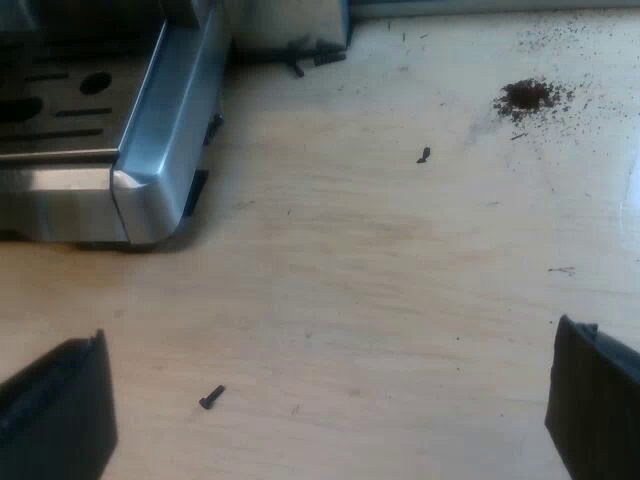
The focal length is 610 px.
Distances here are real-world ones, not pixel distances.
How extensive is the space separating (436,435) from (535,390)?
50mm

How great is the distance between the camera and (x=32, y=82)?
35.9 cm

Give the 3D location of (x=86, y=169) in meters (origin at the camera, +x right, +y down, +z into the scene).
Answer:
(-0.124, -0.042, 0.315)

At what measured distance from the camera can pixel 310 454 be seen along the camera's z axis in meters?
0.28

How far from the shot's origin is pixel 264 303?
331mm

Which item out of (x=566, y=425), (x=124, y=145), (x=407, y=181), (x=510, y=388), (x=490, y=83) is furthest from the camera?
(x=490, y=83)

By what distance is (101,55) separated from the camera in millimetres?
362

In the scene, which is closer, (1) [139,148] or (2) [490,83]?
(1) [139,148]

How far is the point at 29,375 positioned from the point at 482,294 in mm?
257

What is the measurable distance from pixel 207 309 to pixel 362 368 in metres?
0.09

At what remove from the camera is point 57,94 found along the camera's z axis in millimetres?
348

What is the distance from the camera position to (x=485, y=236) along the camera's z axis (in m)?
0.33

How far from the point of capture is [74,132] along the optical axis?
32.7cm

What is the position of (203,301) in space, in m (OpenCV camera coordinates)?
(-0.069, 0.028, 0.338)

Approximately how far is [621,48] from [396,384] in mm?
275

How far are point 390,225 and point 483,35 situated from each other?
177mm

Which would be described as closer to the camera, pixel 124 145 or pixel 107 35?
pixel 124 145

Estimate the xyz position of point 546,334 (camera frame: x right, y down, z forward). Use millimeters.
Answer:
(104, 40, 294)

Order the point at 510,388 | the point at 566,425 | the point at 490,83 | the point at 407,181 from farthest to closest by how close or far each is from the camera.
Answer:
the point at 490,83 → the point at 407,181 → the point at 510,388 → the point at 566,425

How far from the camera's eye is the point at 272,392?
30.0cm

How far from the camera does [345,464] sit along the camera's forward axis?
0.27 meters

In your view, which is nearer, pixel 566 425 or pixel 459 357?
pixel 566 425

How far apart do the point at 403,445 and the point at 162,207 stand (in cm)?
17.2
